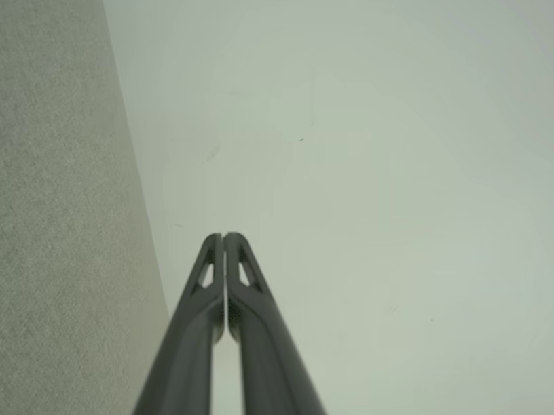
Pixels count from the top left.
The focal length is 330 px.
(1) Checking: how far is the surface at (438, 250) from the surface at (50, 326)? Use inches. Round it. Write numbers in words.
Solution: twenty-seven inches
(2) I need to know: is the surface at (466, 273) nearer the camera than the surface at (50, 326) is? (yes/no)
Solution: no
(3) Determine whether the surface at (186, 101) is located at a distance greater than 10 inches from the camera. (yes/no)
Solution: yes
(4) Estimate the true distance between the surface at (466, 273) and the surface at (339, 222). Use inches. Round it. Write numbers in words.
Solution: eleven inches
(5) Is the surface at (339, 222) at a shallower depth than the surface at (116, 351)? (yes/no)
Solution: no
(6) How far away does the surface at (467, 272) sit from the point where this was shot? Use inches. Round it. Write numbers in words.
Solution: twenty-nine inches
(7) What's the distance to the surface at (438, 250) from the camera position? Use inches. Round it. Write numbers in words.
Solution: twenty-eight inches
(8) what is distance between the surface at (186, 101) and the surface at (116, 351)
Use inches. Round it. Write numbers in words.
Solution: sixteen inches
